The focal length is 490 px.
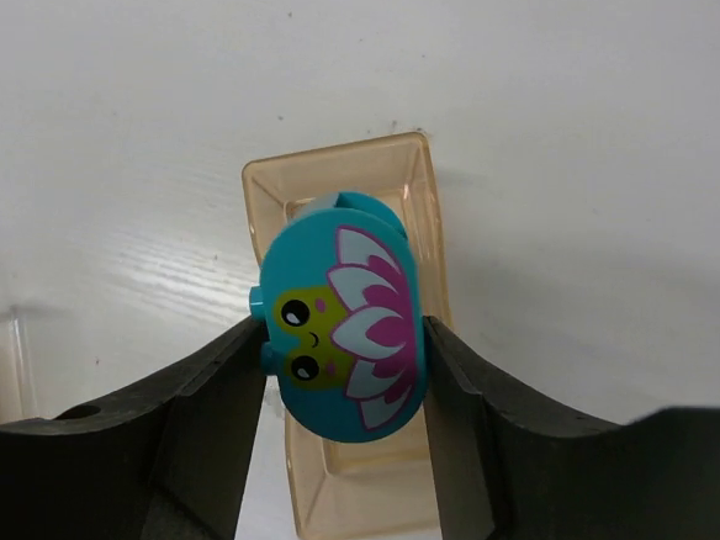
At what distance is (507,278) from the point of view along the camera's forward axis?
0.26m

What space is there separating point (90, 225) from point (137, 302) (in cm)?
5.3

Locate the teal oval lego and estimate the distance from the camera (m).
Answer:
(340, 366), 0.124 m

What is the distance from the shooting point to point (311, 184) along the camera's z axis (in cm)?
22.8

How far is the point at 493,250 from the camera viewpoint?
10.27 inches

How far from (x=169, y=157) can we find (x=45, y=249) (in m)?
0.09

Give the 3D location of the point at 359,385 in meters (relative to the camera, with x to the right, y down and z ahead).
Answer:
(0.000, 0.029, 0.124)

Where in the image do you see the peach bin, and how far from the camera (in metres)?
(363, 490), 0.240 metres

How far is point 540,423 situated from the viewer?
6.9 cm

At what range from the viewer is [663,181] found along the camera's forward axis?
25.7cm

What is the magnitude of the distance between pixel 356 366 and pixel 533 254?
16.9 cm

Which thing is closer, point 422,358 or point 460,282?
point 422,358

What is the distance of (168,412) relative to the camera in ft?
0.26

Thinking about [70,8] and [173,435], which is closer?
[173,435]

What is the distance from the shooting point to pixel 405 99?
268 millimetres

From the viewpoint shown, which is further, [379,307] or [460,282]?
[460,282]

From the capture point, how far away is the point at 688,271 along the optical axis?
0.25 meters

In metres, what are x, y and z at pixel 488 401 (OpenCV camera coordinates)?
(0.022, 0.022, 0.081)

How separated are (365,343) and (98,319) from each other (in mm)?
212
